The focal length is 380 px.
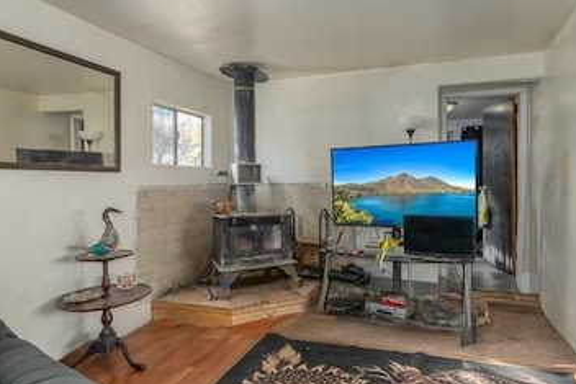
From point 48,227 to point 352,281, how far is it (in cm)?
256

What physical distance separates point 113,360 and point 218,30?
249 cm

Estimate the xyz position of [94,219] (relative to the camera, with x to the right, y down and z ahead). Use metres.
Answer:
(-1.41, 0.20, 2.88)

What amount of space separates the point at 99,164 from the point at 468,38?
3073mm

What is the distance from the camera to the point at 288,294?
3.54 metres

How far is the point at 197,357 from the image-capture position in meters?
2.68

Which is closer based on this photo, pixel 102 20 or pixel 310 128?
pixel 102 20

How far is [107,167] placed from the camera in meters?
2.95

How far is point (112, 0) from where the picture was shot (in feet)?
8.09

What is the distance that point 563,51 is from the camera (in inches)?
106

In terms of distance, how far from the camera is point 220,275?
356 centimetres

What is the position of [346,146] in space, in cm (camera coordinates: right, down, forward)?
(66, -51, 413)

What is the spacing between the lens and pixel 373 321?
309 cm

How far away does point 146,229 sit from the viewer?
132 inches

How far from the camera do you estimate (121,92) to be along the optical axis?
312cm

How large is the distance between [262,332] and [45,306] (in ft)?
4.91

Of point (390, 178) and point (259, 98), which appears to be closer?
point (390, 178)

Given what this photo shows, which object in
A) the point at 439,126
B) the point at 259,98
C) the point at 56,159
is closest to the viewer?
the point at 56,159

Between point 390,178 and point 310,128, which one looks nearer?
point 390,178

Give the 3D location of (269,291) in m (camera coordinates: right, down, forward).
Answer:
(-0.16, 0.95, 3.61)

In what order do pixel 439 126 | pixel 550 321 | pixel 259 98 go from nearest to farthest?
pixel 550 321 → pixel 439 126 → pixel 259 98

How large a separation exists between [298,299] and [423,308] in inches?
43.5

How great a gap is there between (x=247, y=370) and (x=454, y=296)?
2.08 metres
